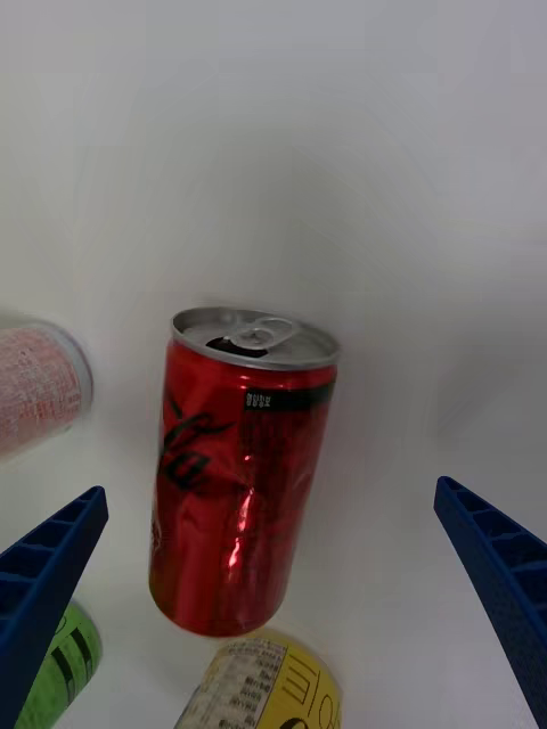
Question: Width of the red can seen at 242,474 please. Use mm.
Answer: My estimate is 50 mm.

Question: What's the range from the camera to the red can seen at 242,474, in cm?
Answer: I'd say 12.6 cm.

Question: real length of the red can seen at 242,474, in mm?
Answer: It's about 111 mm long.

